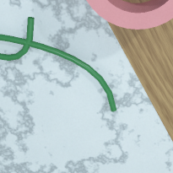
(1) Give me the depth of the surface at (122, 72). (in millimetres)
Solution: 381
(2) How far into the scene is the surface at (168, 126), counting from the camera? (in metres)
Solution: 0.401
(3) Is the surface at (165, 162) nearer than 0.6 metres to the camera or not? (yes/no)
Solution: Yes.
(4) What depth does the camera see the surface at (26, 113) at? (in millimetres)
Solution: 414
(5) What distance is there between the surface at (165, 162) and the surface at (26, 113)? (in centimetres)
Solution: 17.7
